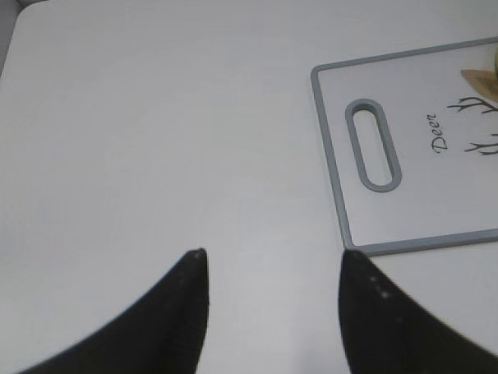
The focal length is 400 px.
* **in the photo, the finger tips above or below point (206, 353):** above
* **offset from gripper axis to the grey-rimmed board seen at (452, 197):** 16.9 cm to the right, 8.1 cm down
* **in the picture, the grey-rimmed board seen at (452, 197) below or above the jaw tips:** above
